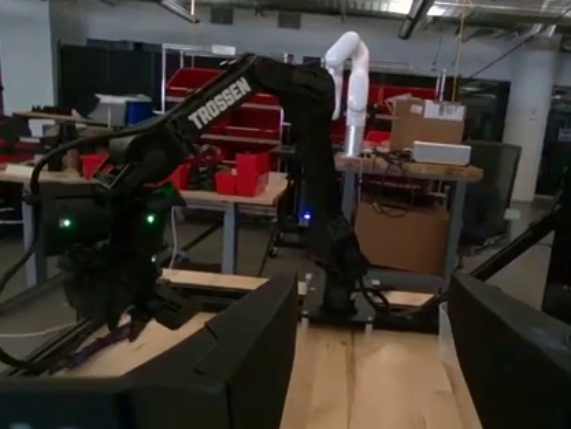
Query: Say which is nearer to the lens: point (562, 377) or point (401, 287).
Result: point (562, 377)
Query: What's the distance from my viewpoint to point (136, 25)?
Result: 5.43 m
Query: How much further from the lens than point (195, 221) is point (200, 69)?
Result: 0.67 m
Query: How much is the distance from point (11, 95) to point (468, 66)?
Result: 5.28 m
